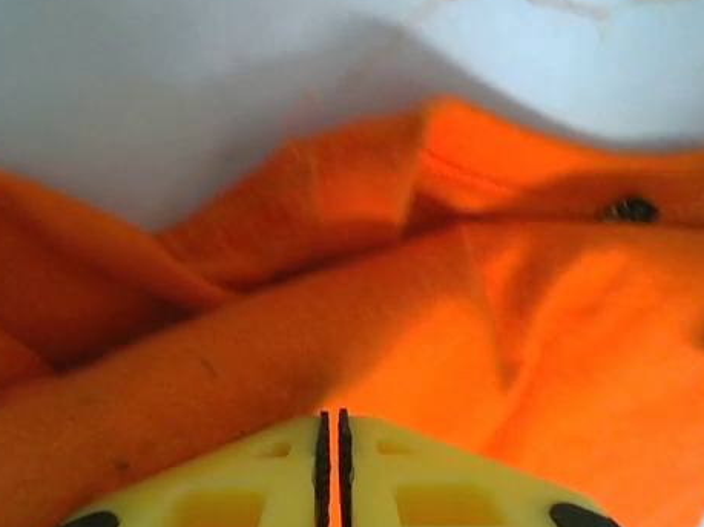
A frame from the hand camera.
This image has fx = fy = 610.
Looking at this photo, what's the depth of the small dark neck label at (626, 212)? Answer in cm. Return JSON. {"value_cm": 14.3}
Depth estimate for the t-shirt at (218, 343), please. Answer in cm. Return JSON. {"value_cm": 9.3}
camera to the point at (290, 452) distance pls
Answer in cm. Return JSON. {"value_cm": 7.9}
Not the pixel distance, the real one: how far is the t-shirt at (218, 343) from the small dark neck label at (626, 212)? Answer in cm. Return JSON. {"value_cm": 10.2}
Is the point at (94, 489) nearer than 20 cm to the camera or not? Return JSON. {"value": true}
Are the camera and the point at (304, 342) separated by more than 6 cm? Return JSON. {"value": true}
